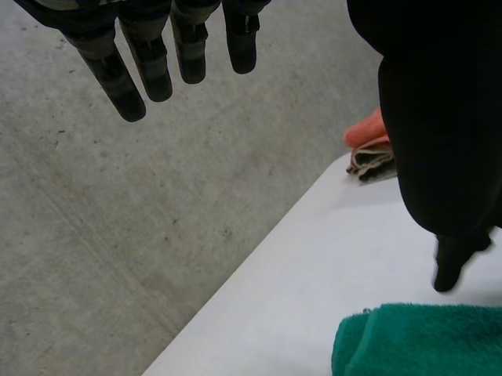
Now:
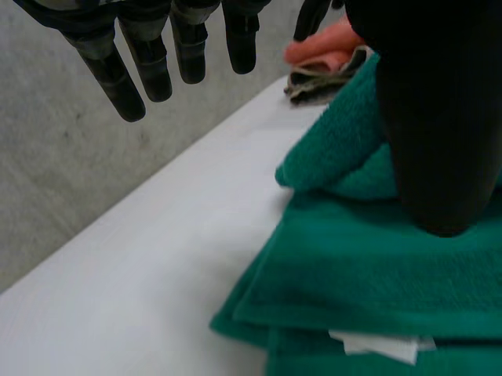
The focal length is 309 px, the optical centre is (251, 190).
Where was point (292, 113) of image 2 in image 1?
[361, 190]
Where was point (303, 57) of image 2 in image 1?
[364, 140]
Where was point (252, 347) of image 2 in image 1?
out of view
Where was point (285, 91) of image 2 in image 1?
[348, 170]
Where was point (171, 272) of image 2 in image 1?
[297, 358]
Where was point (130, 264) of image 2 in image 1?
[249, 355]
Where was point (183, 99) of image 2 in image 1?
[256, 192]
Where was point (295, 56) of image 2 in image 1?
[356, 140]
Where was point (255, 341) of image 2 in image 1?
out of view
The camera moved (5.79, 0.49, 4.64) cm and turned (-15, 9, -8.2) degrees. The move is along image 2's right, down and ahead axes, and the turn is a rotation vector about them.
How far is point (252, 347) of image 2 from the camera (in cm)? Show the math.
In image 1: out of view, so can't triangulate
Depth by eye: about 20.7 cm
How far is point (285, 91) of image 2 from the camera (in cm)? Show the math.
In image 1: (348, 170)
Lens distortion: small
Corrected for the turn = (348, 170) rotated by (15, -9, 8.2) degrees = (308, 99)
Disparity in x = 308 - 285 = 23 px
Pixels from centre = 308 - 251 = 57 px
Depth = (focal length * move right - pixels from centre * move ahead) / disparity = (309 * 5.79 - 57 * 4.64) / 23 = (1789.11 - 264.48) / 23 = 1524.63 / 23 = 66.3 cm
